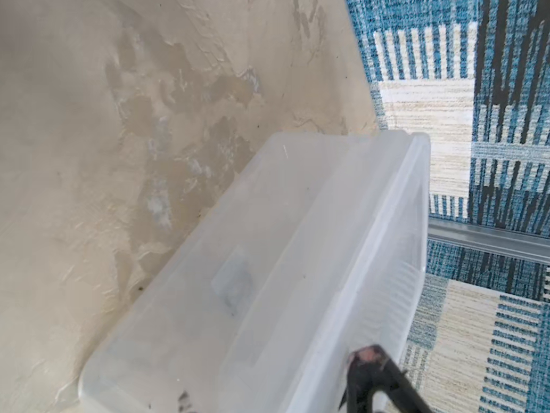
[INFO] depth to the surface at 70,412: 16.1cm
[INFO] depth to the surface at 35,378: 14.8cm
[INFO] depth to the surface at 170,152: 19.0cm
